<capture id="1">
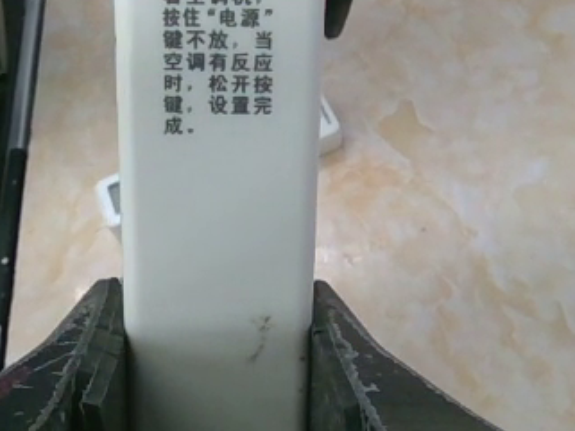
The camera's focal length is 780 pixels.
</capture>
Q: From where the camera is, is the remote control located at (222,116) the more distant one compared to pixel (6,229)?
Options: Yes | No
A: No
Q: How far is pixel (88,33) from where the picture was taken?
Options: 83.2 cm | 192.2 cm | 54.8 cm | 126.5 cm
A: 54.8 cm
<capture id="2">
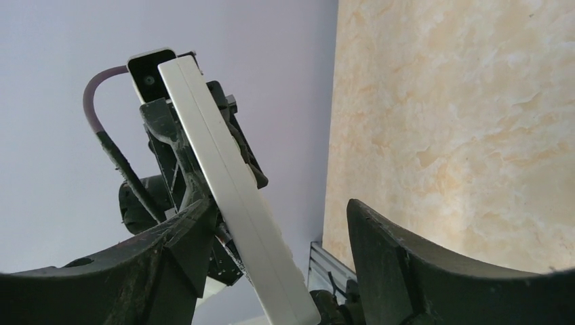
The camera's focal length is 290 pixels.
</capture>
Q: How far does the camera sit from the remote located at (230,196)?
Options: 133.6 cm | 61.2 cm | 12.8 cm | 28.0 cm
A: 12.8 cm
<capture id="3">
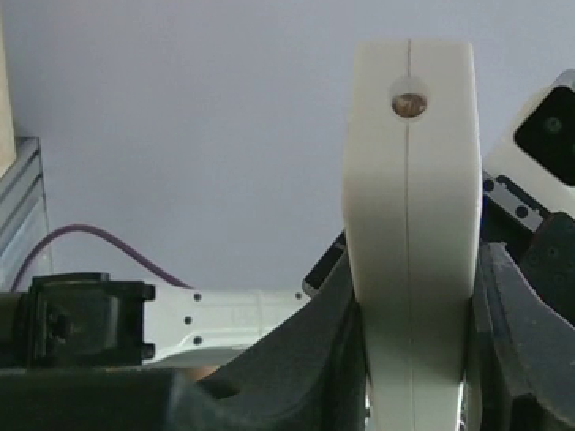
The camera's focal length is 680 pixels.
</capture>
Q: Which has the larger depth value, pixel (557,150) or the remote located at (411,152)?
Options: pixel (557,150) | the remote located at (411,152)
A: pixel (557,150)
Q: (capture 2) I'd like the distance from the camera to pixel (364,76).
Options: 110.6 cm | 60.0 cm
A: 60.0 cm
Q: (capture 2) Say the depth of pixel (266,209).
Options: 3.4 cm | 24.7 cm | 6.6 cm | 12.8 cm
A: 12.8 cm
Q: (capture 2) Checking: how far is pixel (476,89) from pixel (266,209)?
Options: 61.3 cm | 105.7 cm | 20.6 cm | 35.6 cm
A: 35.6 cm
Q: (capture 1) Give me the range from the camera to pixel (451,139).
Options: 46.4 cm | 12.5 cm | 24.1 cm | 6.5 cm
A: 46.4 cm
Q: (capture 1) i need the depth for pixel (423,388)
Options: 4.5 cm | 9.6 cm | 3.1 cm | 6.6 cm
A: 9.6 cm
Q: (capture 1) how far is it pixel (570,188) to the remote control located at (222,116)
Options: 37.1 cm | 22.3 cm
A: 37.1 cm
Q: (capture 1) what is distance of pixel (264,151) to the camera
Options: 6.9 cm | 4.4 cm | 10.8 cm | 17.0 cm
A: 10.8 cm
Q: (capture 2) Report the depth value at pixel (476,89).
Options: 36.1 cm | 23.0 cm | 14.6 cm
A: 36.1 cm
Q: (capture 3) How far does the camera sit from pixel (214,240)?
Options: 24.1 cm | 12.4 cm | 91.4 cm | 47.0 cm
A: 91.4 cm
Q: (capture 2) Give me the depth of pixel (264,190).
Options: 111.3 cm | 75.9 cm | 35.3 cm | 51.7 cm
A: 75.9 cm
